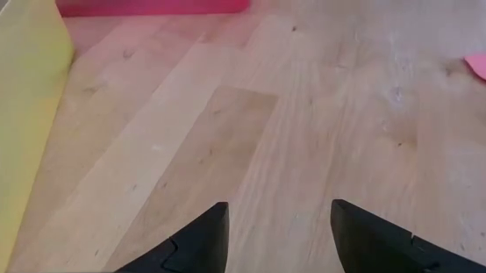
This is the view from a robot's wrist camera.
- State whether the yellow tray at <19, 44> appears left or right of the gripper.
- left
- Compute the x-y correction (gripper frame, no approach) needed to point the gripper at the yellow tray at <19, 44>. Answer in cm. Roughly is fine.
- 16 centimetres left, 6 centimetres up
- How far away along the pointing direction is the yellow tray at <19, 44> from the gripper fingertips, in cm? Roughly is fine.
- approximately 10 centimetres
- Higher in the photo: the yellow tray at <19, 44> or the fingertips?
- the yellow tray at <19, 44>
